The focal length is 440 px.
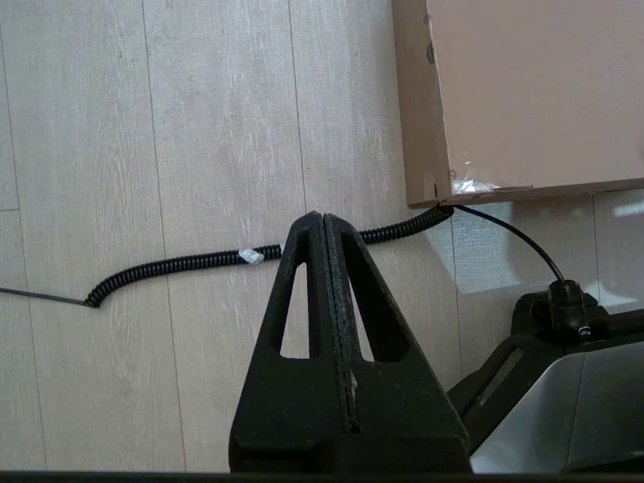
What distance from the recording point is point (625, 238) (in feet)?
2.217

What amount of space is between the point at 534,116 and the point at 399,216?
214 millimetres

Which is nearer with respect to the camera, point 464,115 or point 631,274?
point 464,115

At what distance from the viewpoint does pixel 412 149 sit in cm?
60.0

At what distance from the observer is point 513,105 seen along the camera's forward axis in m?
0.500

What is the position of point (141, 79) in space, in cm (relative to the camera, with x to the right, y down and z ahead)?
(-26.0, -23.2, 60.5)

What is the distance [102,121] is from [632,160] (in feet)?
2.179

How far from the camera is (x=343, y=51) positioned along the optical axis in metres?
0.634

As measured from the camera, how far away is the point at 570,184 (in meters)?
0.498

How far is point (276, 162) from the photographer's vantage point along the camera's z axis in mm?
626

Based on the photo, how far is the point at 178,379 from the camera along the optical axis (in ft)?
2.014

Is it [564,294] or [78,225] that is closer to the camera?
[564,294]

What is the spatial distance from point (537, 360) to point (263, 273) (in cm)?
35.7

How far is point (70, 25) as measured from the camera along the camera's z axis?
0.594 meters

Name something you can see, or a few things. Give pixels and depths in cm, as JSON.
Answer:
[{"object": "shoebox", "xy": [559, 94], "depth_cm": 50.8}]

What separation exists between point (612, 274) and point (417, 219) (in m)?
0.305

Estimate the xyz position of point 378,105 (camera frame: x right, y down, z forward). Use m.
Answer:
(0.078, -0.195, 0.640)
